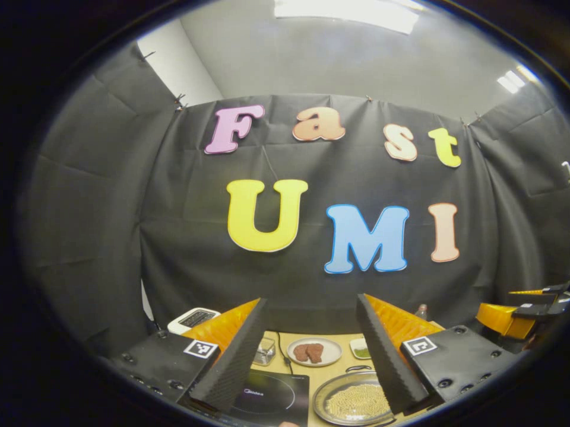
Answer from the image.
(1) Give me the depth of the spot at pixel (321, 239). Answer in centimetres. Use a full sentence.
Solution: The camera is separated from the spot at pixel (321, 239) by 75.7 centimetres.
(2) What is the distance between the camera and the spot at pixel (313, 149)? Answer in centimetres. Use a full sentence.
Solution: The spot at pixel (313, 149) has a depth from the camera of 84.3 centimetres.
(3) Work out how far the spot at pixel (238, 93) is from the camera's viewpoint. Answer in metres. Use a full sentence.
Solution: The range from the camera to the spot at pixel (238, 93) is 2.394 metres.
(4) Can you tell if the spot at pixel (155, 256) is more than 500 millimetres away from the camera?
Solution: yes
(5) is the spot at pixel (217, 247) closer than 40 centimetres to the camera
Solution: no
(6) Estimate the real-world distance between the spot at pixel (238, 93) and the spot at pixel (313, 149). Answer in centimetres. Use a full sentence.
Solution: The distance of the spot at pixel (238, 93) from the spot at pixel (313, 149) is about 256.4 centimetres.
